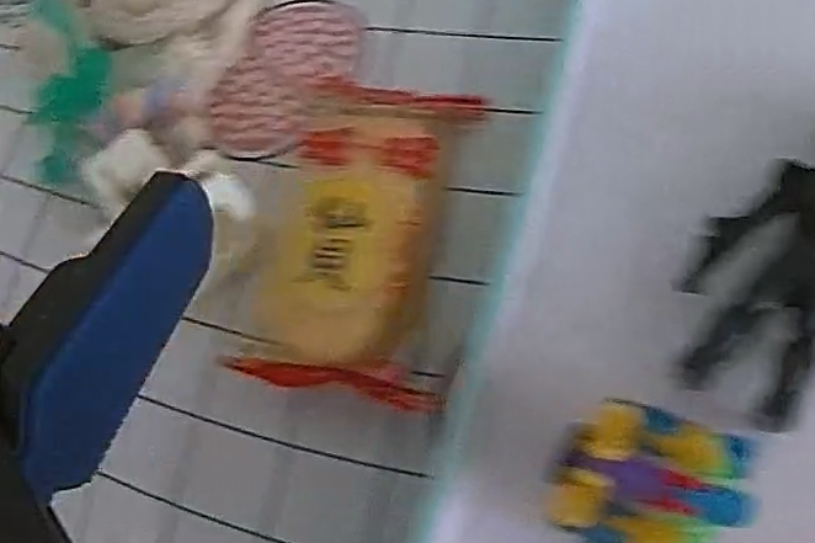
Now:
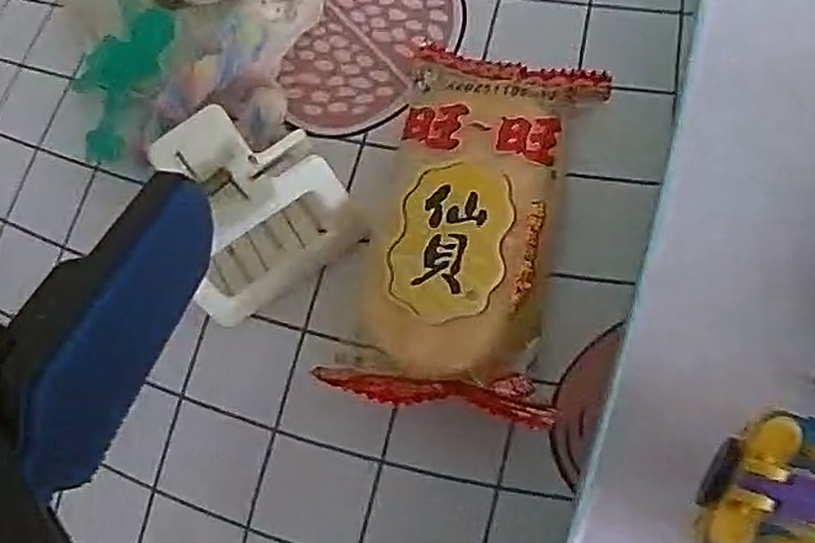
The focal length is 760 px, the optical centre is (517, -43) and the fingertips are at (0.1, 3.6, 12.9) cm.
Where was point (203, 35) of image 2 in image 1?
[137, 71]
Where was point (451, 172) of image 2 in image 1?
[340, 186]
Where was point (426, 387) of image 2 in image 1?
[314, 373]
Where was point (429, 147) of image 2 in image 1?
[323, 164]
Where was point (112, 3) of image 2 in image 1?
[61, 45]
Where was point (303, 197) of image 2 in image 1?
[215, 210]
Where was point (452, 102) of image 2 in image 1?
[343, 125]
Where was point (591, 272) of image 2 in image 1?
[464, 275]
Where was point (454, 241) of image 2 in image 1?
[342, 246]
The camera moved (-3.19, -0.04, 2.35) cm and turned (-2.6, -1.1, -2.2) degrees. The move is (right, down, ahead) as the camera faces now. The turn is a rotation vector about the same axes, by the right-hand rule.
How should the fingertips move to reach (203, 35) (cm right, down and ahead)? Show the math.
In image 1: (137, 71)
Lens distortion: too large to triangulate
Estimated depth: about 21.8 cm
Right of the camera: about -9.6 cm
Down from the camera: about 2.4 cm
Offset = (right, down, depth) - fingertips = (-9.6, 2.4, 21.8) - (0.1, 3.6, 12.9) = (-9.7, -1.2, 8.9) cm
If I closed now, would that point be between the fingertips? no
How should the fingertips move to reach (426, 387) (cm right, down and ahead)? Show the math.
In image 1: (314, 373)
Lens distortion: too large to triangulate
Estimated depth: about 15.0 cm
Right of the camera: about -2.0 cm
Down from the camera: about 9.6 cm
Offset = (right, down, depth) - fingertips = (-2.0, 9.6, 15.0) - (0.1, 3.6, 12.9) = (-2.1, 6.0, 2.1) cm
If I closed now, would that point be between the fingertips? no
